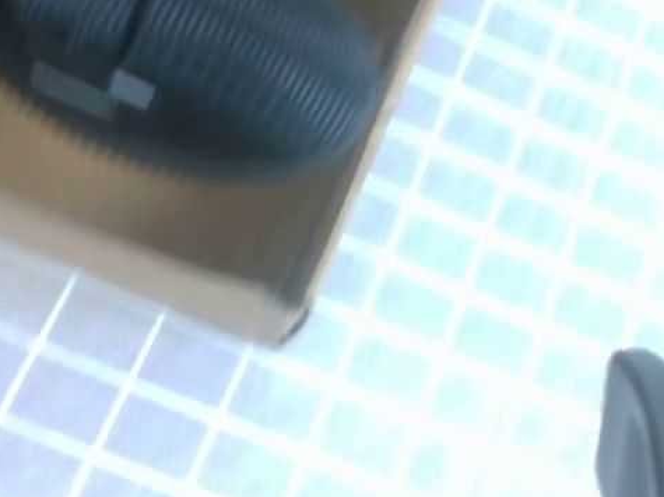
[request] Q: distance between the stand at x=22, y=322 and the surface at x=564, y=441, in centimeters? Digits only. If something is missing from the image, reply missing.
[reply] missing
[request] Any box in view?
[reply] yes
